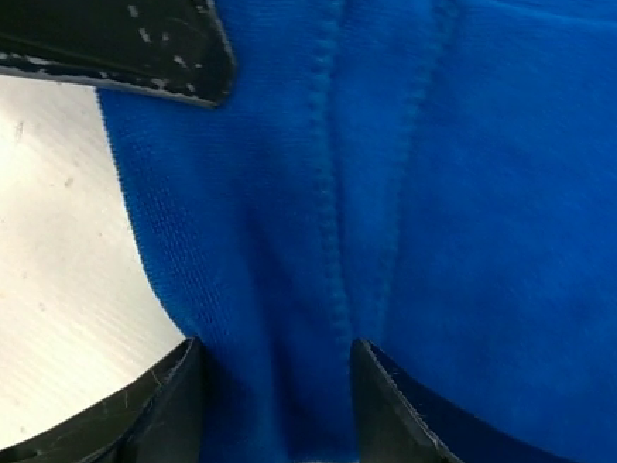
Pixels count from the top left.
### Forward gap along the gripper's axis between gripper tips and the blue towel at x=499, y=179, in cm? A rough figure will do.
Roughly 4 cm

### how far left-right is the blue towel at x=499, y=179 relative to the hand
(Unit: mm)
61 mm to the right

